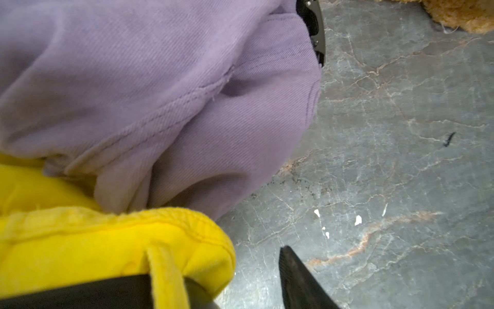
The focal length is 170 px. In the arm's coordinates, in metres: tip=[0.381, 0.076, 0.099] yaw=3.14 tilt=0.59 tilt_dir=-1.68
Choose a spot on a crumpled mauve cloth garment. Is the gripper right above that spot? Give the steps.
Crumpled mauve cloth garment: at (133, 80)
Where the gripper would land: (233, 217)
Offset right in the image ~ -0.057 m
Offset up in the image ~ 0.085 m
Image right, in the arm's axes = (cos(yaw), sin(yaw)) = (cos(3.14), sin(3.14)) = (-1.000, 0.002)
Image up, in the arm's axes = (-sin(yaw), cos(yaw)) = (-0.002, -1.000)
Move = offset right * image right + offset up * image up = -0.057 * (-1.000, 0.002) + 0.085 * (-0.002, -1.000) = (0.057, -0.085) m
Goal = tip + move = (0.381, 0.076) + (0.057, -0.085) = (0.438, -0.009) m
Length of the move = sqrt(0.057**2 + (-0.085)**2) = 0.102 m
Lined up (within 0.02 m)? 0.102 >= 0.02, so no
